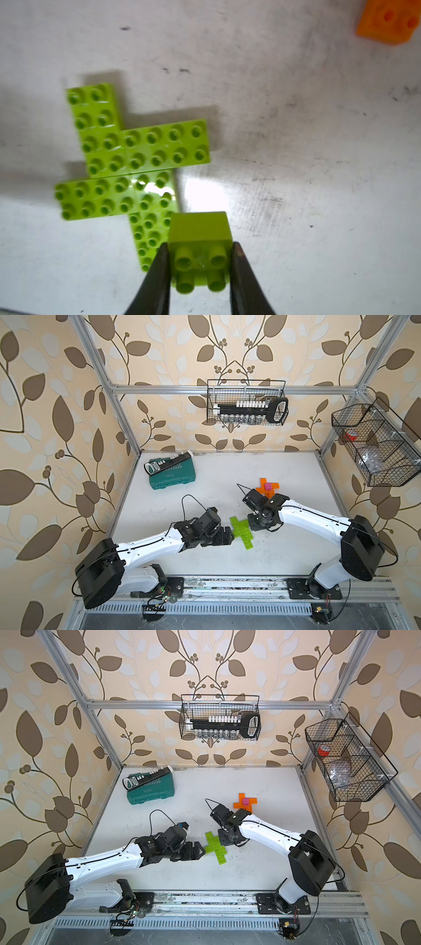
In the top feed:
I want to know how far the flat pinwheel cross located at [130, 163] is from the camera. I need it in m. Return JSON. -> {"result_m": 0.130}
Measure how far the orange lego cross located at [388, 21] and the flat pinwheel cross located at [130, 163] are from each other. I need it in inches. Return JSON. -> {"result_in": 8.0}
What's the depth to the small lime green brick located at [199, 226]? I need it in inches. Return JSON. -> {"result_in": 3.6}
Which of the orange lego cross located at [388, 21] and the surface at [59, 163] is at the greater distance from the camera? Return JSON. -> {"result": "surface at [59, 163]"}
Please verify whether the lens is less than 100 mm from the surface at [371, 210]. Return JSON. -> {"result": false}
